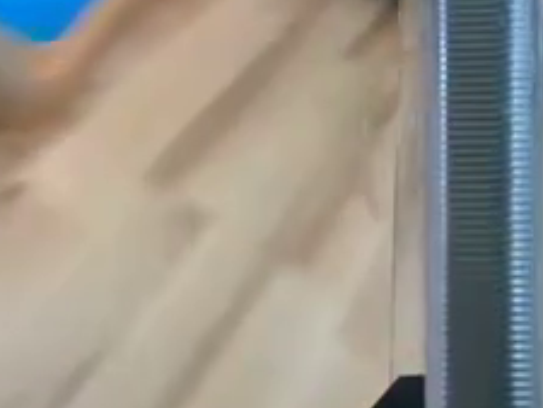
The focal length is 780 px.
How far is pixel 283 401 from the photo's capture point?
37.8cm

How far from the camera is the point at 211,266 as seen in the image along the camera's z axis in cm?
41.3

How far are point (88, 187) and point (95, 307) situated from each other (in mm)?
71

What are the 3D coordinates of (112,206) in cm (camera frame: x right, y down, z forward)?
(-7.9, 0.2, 41.7)

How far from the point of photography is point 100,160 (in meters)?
0.433

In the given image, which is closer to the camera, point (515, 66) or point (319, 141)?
point (515, 66)

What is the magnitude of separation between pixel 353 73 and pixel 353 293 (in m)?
0.181

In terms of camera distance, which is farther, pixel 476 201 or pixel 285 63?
pixel 285 63

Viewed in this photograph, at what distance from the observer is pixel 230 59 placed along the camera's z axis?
1.685 ft

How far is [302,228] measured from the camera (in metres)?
0.449

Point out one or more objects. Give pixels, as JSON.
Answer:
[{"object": "narrow clear strip", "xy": [469, 223]}]

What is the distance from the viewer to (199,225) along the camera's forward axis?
1.401 ft

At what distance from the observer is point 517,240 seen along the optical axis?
6.4cm

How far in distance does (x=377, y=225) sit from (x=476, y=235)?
16.06 inches

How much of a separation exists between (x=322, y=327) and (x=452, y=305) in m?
0.353

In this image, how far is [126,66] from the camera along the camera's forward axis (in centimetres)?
48.0

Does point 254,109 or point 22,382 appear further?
point 254,109

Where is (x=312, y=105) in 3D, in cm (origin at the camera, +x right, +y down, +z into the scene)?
(2.8, -6.3, 51.5)
